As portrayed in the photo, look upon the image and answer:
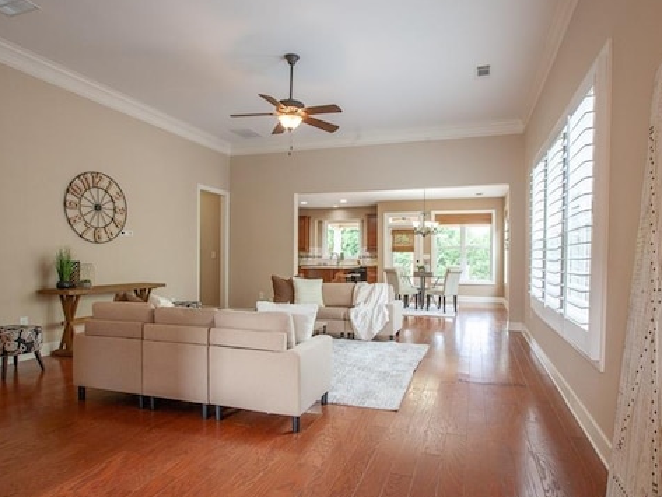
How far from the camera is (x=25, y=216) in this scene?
4842 mm

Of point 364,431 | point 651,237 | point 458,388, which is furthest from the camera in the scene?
point 458,388

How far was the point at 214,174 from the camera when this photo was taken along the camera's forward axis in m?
8.14

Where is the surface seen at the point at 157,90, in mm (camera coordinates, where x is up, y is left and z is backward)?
(2094, 2294, -5767)

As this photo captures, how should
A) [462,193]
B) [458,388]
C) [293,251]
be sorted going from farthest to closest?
1. [462,193]
2. [293,251]
3. [458,388]

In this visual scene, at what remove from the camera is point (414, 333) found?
633 cm

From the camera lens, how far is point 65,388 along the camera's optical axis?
3.83m

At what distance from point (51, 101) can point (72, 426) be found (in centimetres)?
395

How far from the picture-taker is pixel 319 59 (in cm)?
471

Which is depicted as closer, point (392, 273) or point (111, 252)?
point (111, 252)

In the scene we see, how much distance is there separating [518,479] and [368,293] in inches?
147

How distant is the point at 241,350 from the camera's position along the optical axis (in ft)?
9.83

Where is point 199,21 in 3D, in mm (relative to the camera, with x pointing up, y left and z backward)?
(2088, 1207, -4005)

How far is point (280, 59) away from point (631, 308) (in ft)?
13.7

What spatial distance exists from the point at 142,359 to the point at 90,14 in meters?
3.12

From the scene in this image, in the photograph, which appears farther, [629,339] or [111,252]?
[111,252]

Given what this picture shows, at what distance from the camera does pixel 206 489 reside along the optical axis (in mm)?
2164

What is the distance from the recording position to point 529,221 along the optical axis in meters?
6.06

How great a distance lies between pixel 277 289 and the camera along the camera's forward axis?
6244 millimetres

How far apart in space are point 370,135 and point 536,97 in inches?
113

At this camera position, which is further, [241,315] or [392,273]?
[392,273]

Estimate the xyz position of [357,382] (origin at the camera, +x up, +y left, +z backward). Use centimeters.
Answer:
(-124, -25, -389)

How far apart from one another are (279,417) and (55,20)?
412cm
